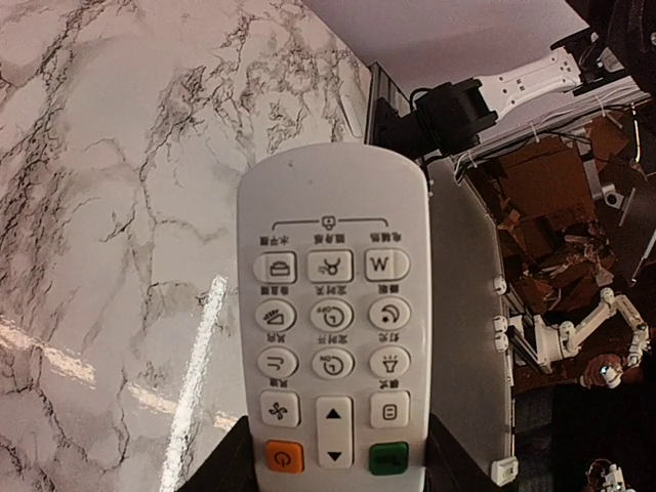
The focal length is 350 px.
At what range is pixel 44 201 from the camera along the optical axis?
14.4cm

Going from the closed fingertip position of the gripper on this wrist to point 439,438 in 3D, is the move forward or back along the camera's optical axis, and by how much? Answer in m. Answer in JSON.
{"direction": "back", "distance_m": 0.018}

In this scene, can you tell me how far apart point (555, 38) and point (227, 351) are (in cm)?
70.2

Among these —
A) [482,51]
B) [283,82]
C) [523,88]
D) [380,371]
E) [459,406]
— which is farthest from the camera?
[482,51]

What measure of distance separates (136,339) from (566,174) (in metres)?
2.652

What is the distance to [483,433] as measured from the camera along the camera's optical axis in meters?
0.478

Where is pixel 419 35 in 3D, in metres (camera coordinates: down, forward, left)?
(-0.375, 0.504, -0.147)

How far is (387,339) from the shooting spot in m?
0.075

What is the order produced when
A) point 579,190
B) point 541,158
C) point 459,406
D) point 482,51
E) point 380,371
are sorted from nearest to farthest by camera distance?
point 380,371 < point 459,406 < point 482,51 < point 541,158 < point 579,190

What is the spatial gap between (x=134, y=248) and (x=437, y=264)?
40.9 cm

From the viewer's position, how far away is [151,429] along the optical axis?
157 millimetres

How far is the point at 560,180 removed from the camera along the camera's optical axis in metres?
2.107

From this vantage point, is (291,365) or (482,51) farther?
(482,51)

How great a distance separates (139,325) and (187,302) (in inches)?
1.37

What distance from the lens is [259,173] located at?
79mm

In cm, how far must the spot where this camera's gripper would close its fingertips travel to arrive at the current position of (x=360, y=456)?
2.0

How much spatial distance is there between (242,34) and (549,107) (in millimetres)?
596

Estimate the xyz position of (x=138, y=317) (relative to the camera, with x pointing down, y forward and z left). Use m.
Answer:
(0.036, 0.173, 0.111)

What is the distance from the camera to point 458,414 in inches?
16.79

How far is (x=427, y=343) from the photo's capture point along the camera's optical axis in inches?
2.98

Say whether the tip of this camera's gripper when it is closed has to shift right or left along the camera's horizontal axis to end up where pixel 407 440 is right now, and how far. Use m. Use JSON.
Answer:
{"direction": "right", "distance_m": 0.017}

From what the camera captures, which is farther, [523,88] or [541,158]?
[541,158]

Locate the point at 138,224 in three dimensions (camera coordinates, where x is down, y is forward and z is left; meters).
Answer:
(-0.017, 0.188, 0.119)

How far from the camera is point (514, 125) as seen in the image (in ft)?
2.023

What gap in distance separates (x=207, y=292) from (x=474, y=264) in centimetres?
54.9

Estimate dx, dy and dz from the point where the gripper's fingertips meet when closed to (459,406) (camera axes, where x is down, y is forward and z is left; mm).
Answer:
(162, 341, -175)
